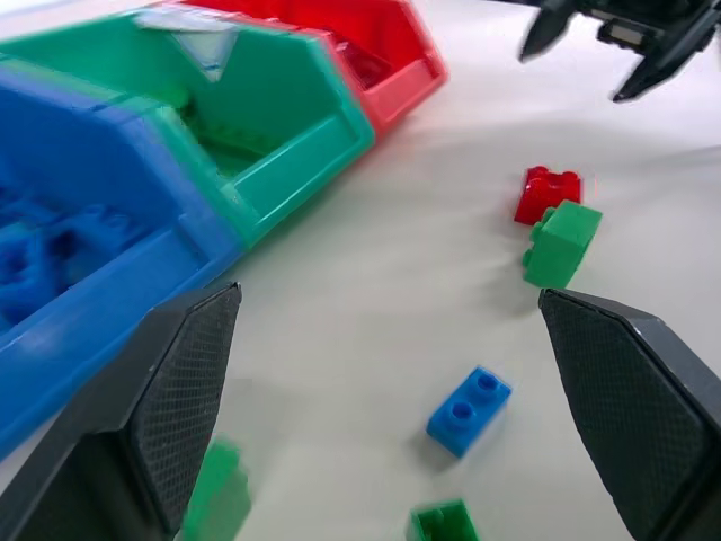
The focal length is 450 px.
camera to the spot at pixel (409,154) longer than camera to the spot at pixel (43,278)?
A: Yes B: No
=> A
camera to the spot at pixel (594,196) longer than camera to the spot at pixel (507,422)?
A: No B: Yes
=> B
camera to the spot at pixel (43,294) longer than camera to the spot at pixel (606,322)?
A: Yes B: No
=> A
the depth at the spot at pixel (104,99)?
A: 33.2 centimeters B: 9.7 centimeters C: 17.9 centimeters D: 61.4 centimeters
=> C
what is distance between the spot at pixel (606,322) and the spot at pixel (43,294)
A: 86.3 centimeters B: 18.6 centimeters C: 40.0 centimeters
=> B
